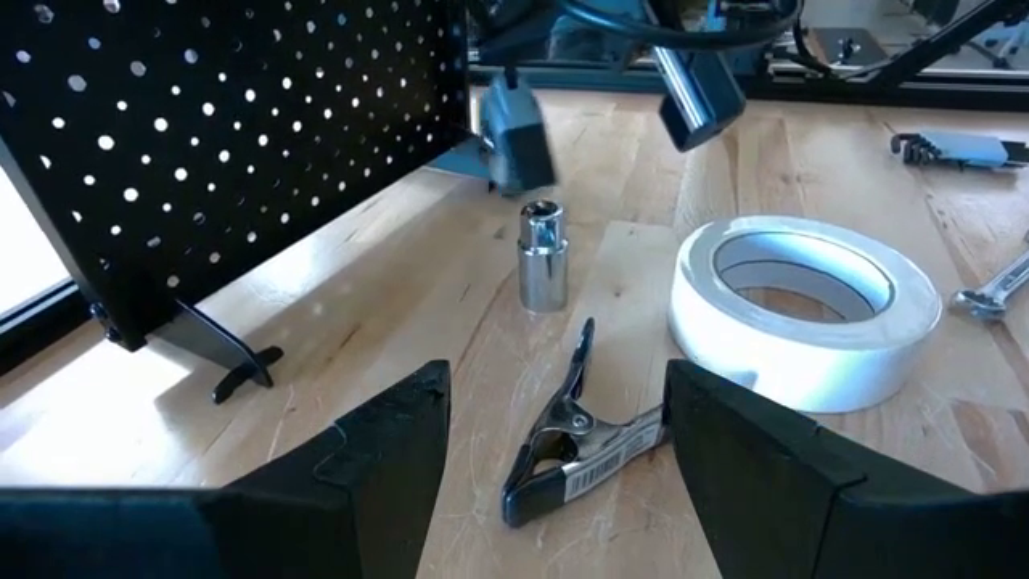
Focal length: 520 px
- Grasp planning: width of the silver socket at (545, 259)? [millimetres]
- 26 millimetres
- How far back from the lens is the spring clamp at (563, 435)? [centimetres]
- 19.7 centimetres
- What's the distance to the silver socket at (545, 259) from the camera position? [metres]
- 0.266 metres
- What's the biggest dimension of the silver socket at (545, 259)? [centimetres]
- 6.1 centimetres
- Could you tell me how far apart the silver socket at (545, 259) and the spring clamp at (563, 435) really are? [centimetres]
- 9.9 centimetres
